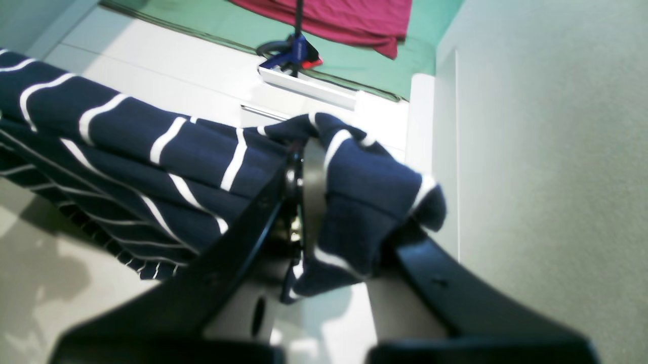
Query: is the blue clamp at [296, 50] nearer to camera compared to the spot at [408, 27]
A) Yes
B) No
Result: A
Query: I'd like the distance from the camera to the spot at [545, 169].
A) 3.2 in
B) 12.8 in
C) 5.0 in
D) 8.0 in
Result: B
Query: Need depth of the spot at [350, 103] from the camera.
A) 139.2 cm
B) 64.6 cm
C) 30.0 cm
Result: B
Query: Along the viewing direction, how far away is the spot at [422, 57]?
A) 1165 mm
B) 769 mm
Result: B
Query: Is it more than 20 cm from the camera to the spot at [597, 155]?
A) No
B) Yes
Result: B
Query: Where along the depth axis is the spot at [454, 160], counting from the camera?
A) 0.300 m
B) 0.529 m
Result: B
